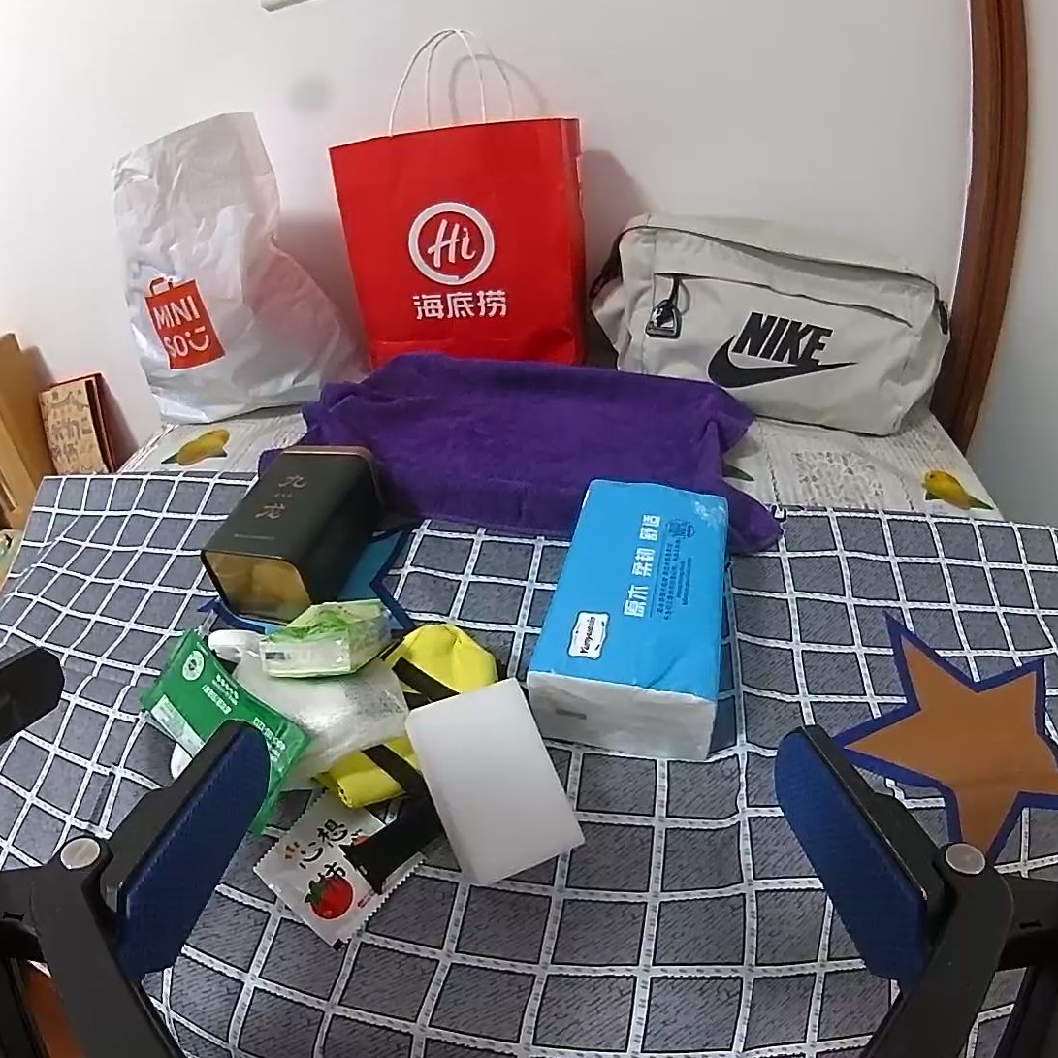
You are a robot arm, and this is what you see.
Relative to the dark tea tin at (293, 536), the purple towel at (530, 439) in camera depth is farther.
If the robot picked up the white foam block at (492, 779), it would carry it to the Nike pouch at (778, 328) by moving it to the right in the frame.
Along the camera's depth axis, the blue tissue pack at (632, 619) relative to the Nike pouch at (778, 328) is closer.
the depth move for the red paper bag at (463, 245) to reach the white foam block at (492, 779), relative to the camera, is closer
